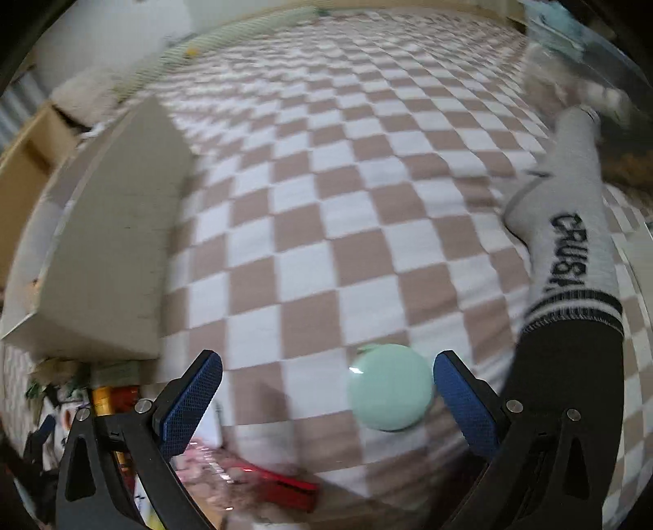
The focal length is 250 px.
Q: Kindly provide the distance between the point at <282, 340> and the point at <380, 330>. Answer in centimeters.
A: roughly 6.1cm
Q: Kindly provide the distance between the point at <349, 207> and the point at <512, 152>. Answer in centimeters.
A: roughly 19.9cm
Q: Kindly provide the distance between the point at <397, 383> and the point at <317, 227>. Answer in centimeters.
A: roughly 12.0cm
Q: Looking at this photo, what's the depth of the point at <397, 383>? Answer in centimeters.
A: roughly 12.6cm
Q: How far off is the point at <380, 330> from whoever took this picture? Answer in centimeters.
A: roughly 14.8cm
